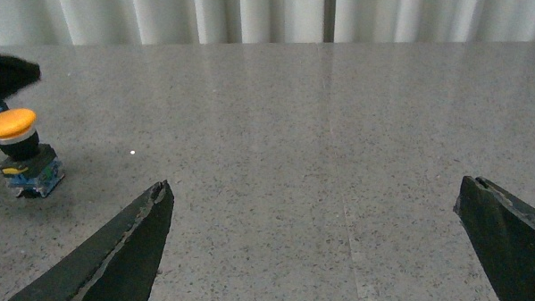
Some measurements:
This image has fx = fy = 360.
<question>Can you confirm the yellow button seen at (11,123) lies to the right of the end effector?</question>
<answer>no</answer>
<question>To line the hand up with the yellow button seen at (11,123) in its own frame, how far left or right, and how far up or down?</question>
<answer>left 230 millimeters / down 87 millimeters</answer>
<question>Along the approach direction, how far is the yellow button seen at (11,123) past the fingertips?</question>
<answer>~173 millimeters</answer>
